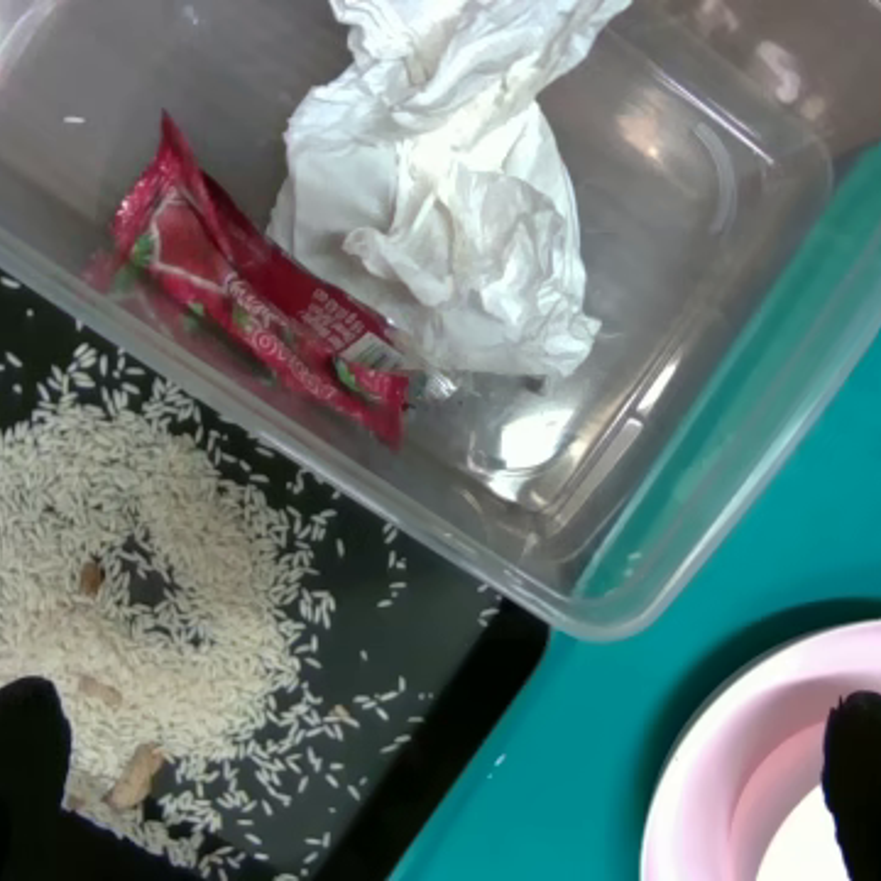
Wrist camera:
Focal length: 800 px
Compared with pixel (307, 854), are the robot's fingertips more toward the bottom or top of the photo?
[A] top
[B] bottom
A
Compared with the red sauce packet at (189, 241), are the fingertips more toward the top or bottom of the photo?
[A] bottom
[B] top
A
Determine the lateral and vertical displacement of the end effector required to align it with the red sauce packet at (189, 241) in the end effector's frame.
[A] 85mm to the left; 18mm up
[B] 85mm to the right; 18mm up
A
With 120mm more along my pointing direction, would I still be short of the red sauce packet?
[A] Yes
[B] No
A
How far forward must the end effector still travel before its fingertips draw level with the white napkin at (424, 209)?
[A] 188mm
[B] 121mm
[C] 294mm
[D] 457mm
A
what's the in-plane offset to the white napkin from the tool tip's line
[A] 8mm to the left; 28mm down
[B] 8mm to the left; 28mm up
B
